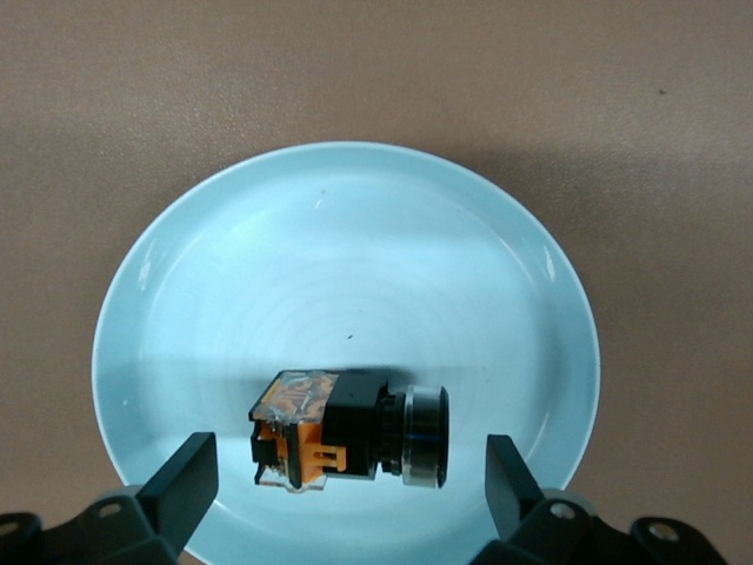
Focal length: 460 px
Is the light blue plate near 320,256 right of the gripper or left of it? Pretty sure it's left.
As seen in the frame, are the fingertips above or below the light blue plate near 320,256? In the frame, the fingertips are below the light blue plate near 320,256.
